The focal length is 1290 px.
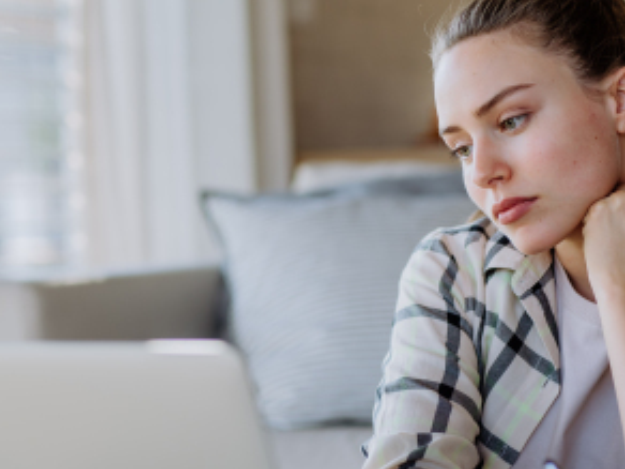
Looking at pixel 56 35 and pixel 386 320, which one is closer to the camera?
pixel 386 320

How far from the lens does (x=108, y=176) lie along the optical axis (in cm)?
280

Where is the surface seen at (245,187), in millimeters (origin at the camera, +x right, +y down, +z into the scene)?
(-154, -107, 2982)

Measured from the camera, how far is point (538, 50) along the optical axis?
3.75 ft

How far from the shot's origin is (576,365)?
3.75 ft

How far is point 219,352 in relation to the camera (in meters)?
0.64

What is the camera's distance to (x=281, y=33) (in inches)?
123

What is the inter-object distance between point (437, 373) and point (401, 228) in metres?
1.00

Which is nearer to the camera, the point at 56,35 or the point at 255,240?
the point at 255,240

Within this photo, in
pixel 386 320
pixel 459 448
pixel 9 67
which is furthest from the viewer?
pixel 9 67

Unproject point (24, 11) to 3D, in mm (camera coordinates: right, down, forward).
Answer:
(-588, -454, 2685)

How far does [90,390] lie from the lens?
680mm

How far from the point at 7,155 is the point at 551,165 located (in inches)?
69.4

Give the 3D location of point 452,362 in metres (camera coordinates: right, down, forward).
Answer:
(0.12, 0.11, 1.11)

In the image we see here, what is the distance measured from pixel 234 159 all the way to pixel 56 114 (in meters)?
0.43

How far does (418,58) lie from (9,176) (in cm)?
155

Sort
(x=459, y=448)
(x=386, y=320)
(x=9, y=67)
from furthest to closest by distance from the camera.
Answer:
1. (x=9, y=67)
2. (x=386, y=320)
3. (x=459, y=448)

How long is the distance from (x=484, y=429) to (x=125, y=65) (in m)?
1.83

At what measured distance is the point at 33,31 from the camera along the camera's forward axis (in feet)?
8.89

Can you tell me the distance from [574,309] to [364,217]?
97cm

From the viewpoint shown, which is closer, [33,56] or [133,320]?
[133,320]

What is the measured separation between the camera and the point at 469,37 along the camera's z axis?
116cm

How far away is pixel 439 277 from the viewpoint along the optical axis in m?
1.16
